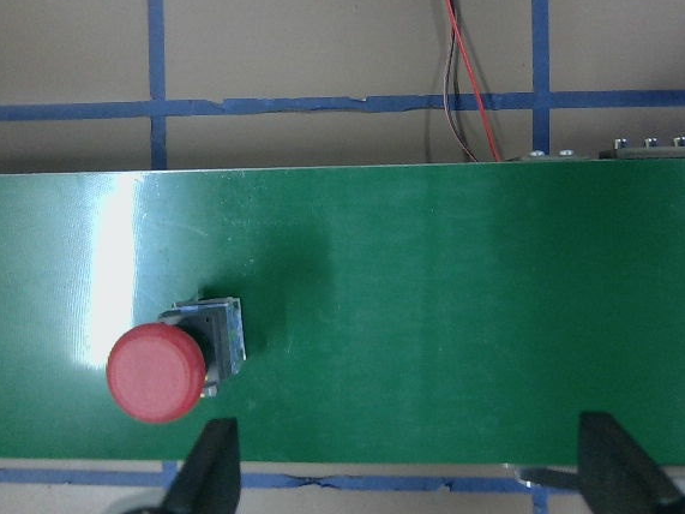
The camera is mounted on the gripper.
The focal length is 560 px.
Operator: Estimate the left/right move needed to align the gripper with the red button.
Robot: Left by 94 mm
Operator: How far forward, along the gripper's axis, is the red button from the tips of the jaws?
Robot: About 61 mm
